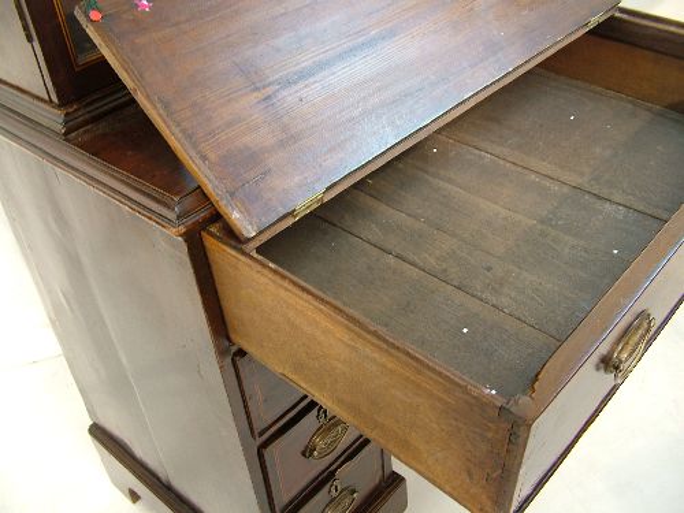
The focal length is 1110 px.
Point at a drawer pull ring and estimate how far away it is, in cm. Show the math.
Position in the image: (631, 346)
Endpoints: (616, 379), (649, 313)
Apparent span = √((649 − 616)² + (379 − 313)²) = 74 px
Actual span ≈ 7.5 cm
Distance from the camera = focal length × actual span / apparent span = 1110 × 7.5 / 74 = 112.5 cm
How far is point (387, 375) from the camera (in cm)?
107.5
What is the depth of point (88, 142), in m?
1.281
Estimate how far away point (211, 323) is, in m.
1.268
